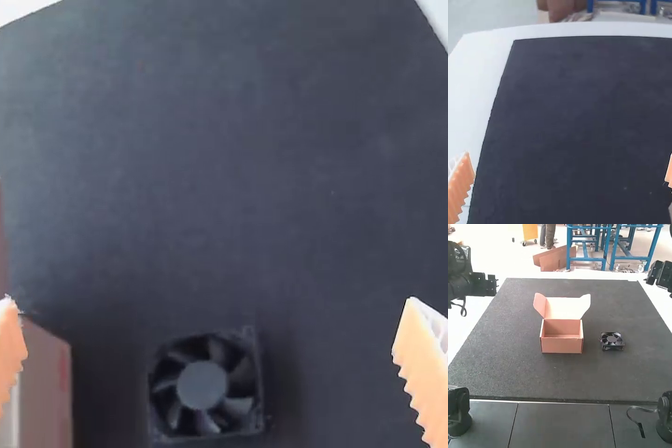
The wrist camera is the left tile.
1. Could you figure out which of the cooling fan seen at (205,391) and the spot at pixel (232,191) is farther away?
the spot at pixel (232,191)
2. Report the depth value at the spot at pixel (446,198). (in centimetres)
44.6 cm
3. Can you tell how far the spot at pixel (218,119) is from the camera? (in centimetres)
56.0 cm
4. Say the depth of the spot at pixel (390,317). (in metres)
0.407 m
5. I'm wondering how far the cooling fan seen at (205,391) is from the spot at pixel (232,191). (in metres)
0.205 m
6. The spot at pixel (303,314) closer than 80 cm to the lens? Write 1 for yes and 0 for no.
1
